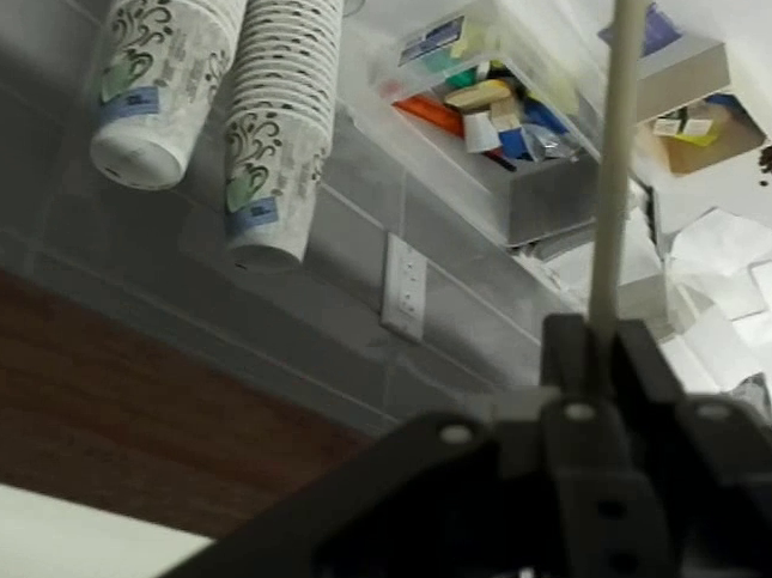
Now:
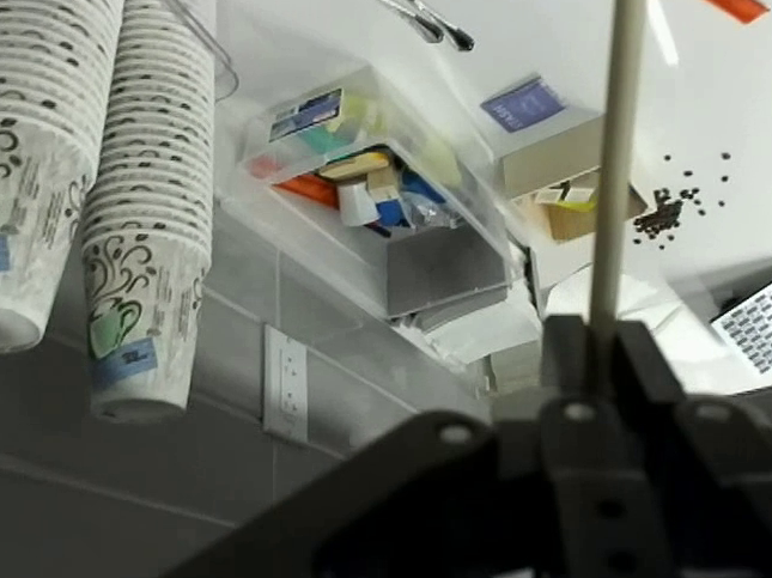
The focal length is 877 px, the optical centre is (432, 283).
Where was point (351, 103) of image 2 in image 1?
[472, 29]
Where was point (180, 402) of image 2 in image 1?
[297, 254]
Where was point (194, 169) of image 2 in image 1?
[320, 63]
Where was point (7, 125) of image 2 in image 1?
[163, 3]
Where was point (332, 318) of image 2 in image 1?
[453, 240]
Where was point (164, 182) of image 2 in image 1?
[293, 71]
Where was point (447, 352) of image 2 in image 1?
[566, 286]
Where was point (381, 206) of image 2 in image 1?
[503, 135]
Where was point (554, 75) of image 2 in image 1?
[669, 2]
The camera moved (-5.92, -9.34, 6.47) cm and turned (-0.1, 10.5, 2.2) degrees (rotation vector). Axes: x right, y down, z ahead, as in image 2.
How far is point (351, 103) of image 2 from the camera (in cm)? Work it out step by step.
Match in image 1: (472, 29)
Lens distortion: small
With the camera's turn undone = (472, 29) rotated by (0.1, -10.5, -2.2) degrees = (301, 27)
Parallax in y = 27 − 103 = -76 px
Pixels from centre = 27 − 283 = -256 px
Depth = (focal length × move down − pixels from centre × move ahead) ÷ parallax = (877 × (-9.34) − (-256) × 6.47) ÷ (-76) = (-8191.18 − (-1656.32)) ÷ (-76) = -6534.86 ÷ (-76) = 86.0 cm
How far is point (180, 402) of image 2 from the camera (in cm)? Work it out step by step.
Match in image 1: (297, 254)
Lens distortion: small
With the camera's turn undone = (297, 254) rotated by (0.1, -10.5, -2.2) degrees = (125, 260)
Parallax in y = 260 − 402 = -142 px
Pixels from centre = 260 − 283 = -23 px
Depth = (focal length × move down − pixels from centre × move ahead) ÷ parallax = (877 × (-9.34) − (-23) × 6.47) ÷ (-142) = (-8191.18 − (-148.81)) ÷ (-142) = -8042.37 ÷ (-142) = 56.6 cm
